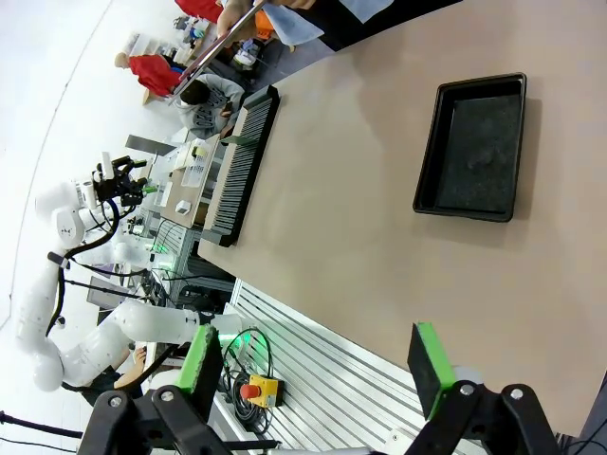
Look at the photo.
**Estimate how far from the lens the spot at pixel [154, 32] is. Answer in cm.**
397.4 centimetres.

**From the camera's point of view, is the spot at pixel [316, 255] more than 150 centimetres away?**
No.

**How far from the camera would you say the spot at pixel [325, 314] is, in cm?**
55.9 centimetres.

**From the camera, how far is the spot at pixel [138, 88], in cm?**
405.5 centimetres.

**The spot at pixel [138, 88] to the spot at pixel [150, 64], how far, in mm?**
1392 millimetres.

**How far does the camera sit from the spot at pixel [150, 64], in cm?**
291.7 centimetres.

